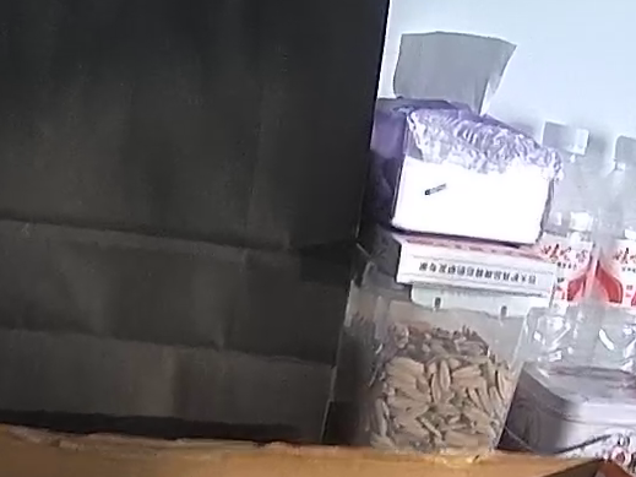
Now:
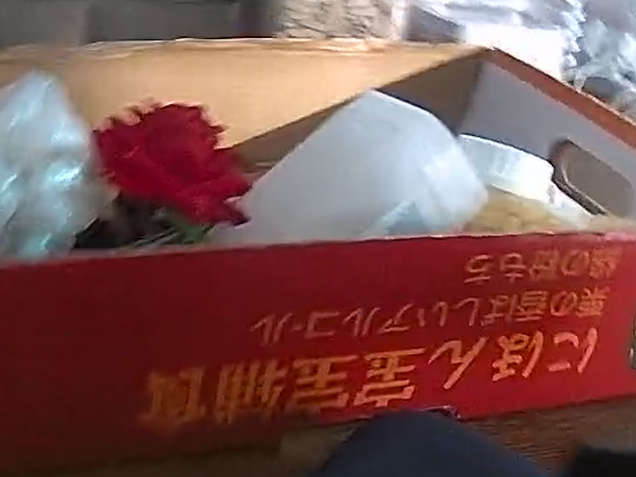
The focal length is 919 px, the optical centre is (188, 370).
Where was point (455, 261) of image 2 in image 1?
out of view
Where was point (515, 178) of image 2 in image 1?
out of view
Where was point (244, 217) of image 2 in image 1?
out of view
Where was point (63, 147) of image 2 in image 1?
out of view
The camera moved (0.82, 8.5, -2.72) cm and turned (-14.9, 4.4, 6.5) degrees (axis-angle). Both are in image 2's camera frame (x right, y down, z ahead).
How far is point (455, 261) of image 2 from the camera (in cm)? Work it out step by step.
Same point in image 1: out of view, so can't triangulate
Depth ≈ 25.0 cm
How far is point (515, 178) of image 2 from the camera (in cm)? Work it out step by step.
Same point in image 1: out of view, so can't triangulate
Depth ≈ 31.2 cm
